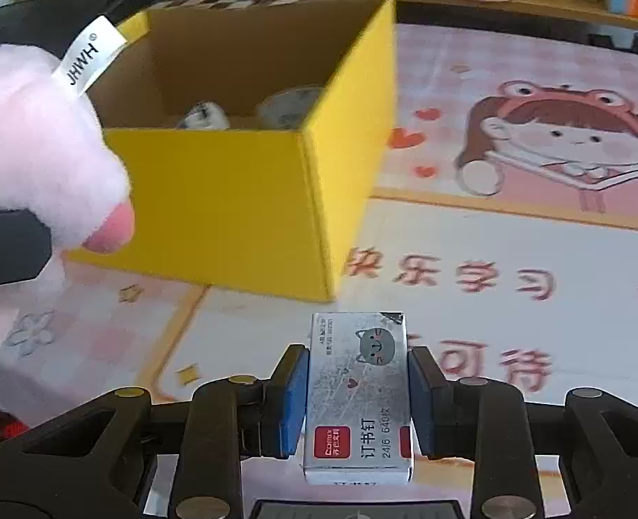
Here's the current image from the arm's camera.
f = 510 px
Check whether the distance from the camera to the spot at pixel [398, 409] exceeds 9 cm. yes
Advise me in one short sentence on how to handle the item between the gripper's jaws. Hold the small box by its sides with gentle, even pressure so the packaging isn't crushed, and keep it level in case it opens.
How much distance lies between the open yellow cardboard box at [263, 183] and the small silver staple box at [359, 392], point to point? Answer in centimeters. 14.4 cm
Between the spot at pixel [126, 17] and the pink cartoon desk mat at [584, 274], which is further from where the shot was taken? the spot at pixel [126, 17]
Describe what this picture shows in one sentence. A black gripper with blue pads holds a small whitish box with a cat face on it above a pink and white cartoon mat, with an open yellow box behind and a pink plush toy at the left.
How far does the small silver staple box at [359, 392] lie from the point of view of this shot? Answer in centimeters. 12.6 cm
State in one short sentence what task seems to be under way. The gripper seems to be picking up or moving a small box of staples, perhaps to put it in the open yellow box.
